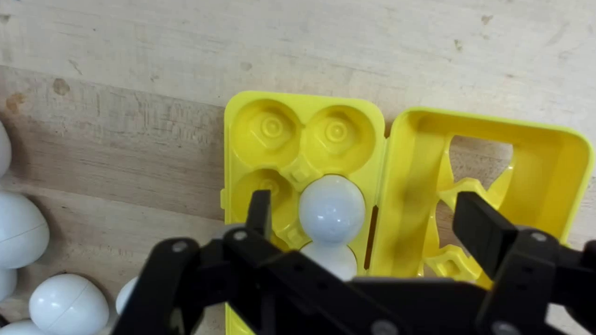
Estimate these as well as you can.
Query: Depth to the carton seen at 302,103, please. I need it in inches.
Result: Approx. 8.4 inches.
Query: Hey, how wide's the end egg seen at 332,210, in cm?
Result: Approx. 4.3 centimeters.
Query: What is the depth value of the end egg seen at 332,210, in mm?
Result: Approx. 212 millimeters.
